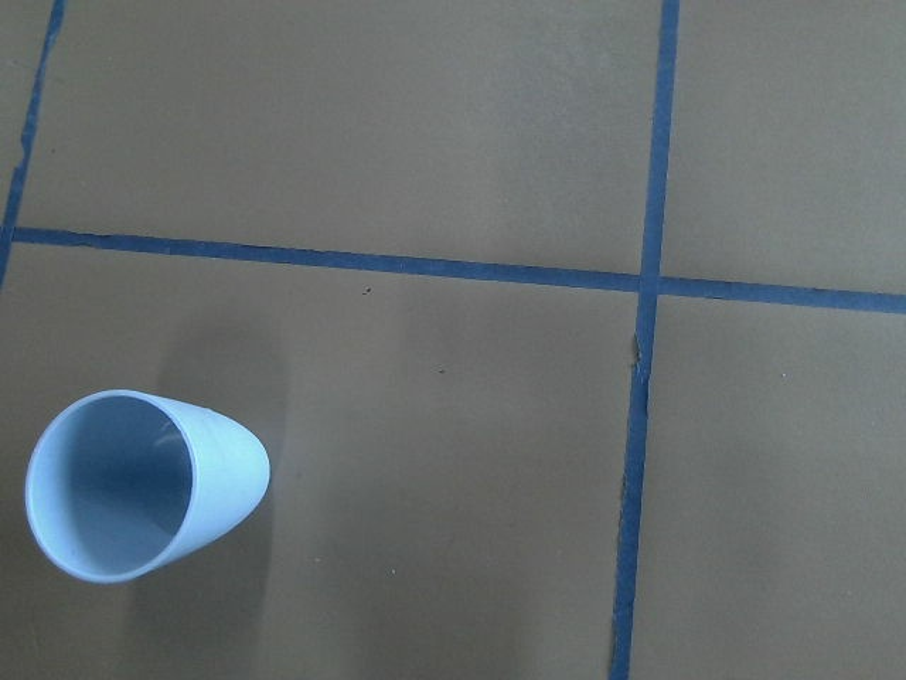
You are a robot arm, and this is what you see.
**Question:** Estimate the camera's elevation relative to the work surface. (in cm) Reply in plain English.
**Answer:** The camera is at 36.3 centimetres.

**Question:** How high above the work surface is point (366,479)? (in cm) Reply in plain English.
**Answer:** It's 0.0 centimetres up.

